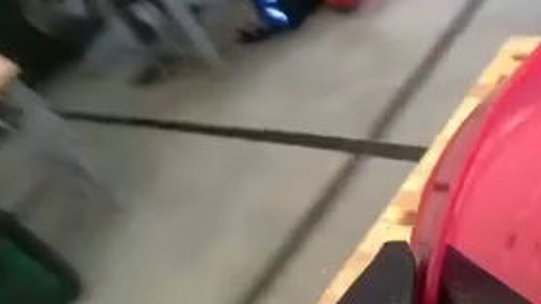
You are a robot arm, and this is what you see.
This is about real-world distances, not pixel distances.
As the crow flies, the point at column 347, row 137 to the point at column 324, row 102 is 0.39 m.
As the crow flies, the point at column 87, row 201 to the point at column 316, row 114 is 1.40 m.
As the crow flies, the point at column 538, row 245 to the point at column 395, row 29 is 3.05 m.
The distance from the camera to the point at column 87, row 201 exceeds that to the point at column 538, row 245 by 3.34 m.
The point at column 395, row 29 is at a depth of 3.06 m.
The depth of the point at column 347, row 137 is 2.52 m.
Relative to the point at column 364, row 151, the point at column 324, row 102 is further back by 0.45 m.
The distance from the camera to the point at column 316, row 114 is 2.81 m.
